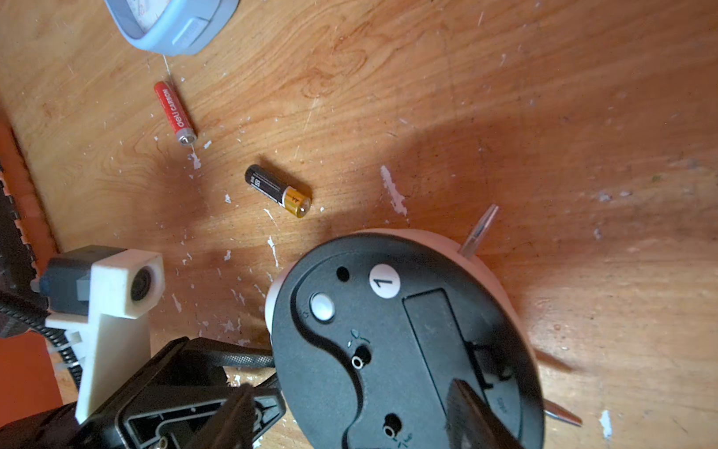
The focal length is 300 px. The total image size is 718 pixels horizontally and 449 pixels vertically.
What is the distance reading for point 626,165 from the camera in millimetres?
118

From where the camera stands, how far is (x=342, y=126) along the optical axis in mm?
174

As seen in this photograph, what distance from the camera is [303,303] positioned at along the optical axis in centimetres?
13.2

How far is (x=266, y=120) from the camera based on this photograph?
7.91 inches

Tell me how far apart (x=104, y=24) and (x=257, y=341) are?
1.006ft

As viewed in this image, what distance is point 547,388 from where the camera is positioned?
0.144m

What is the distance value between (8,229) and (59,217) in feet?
0.190

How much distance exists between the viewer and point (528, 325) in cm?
14.4

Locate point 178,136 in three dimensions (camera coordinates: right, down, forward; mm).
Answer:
(-141, -64, 229)

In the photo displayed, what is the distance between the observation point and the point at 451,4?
0.138 metres

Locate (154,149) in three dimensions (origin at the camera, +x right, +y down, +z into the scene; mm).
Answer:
(-187, -64, 268)

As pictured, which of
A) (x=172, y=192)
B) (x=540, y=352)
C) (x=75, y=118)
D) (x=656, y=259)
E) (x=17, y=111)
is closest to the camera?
(x=656, y=259)

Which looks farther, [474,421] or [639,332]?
[639,332]

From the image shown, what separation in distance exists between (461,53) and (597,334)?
0.132 m

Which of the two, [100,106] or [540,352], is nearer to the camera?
[540,352]

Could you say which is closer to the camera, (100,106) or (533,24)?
(533,24)

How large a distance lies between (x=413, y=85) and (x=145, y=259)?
17.1cm

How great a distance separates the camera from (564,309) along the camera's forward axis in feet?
0.444

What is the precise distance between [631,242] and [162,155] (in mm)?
327

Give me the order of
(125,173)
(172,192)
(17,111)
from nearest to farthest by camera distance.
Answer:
(172,192) → (125,173) → (17,111)

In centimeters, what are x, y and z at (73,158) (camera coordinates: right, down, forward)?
(-34.4, -7.4, 35.2)

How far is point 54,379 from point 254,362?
66.8 centimetres

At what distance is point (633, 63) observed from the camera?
0.370 ft
